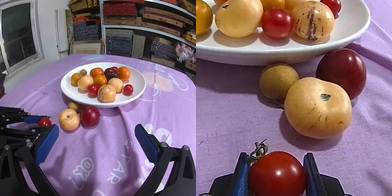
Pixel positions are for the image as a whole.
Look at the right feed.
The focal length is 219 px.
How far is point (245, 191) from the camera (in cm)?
10.0
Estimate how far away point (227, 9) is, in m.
0.18
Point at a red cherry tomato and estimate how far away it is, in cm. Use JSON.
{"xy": [277, 179], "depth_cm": 10.0}
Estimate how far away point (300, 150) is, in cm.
14.2
